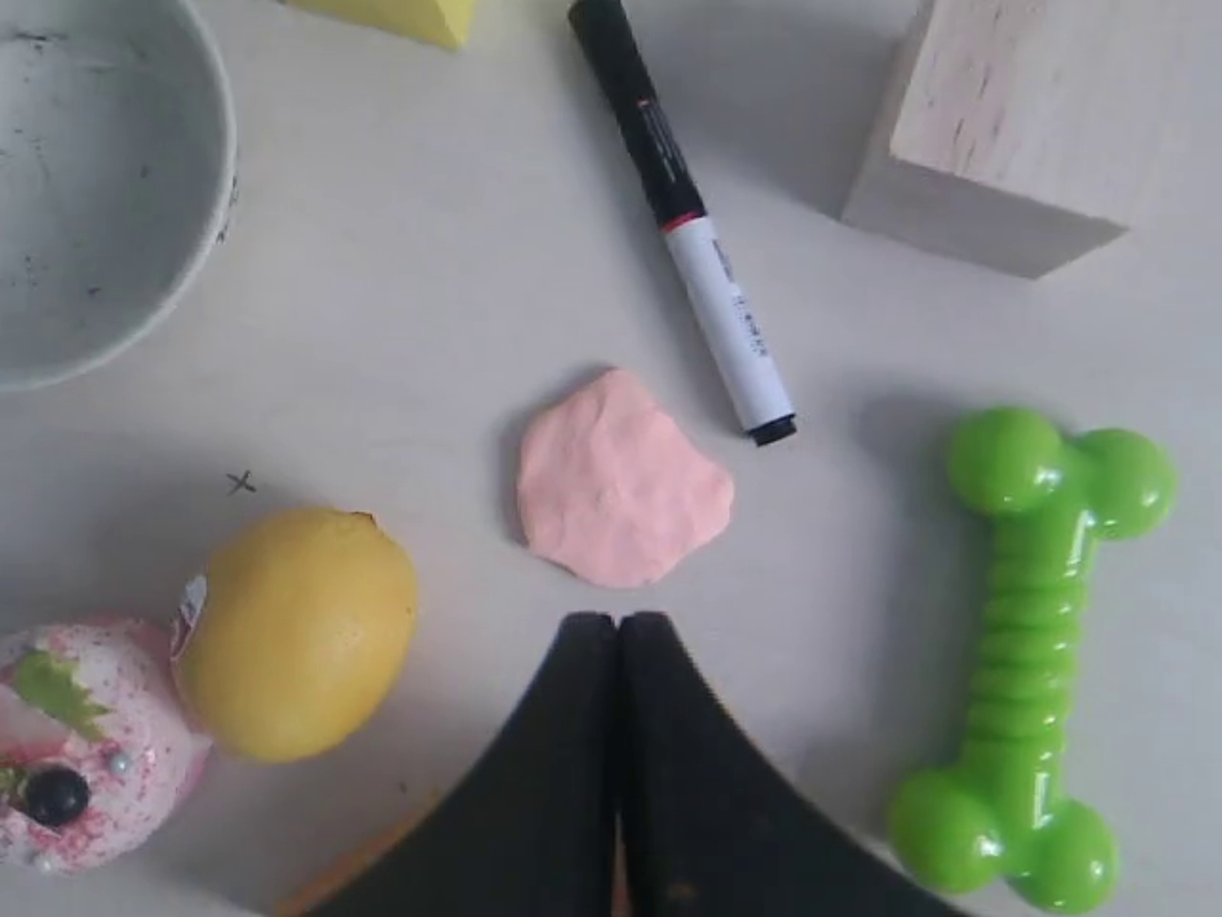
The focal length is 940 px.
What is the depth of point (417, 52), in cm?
30.6
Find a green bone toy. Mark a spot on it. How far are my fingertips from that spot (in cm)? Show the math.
Where the fingertips would meet: at (620, 685), depth ≈ 12.0 cm
Green bone toy: at (978, 820), depth ≈ 24.9 cm
Forward = object depth - fingertip depth = 24.9 - 12.0 = 12.9 cm
Right of the fingertips ≈ 9.5 cm
Down from the fingertips ≈ 7.1 cm
Straight-line distance = √(forward² + right² + down²) = √(12.9² + 9.5² + 7.1²) = 17.5 cm
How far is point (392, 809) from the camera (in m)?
0.29
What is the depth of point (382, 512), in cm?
29.5
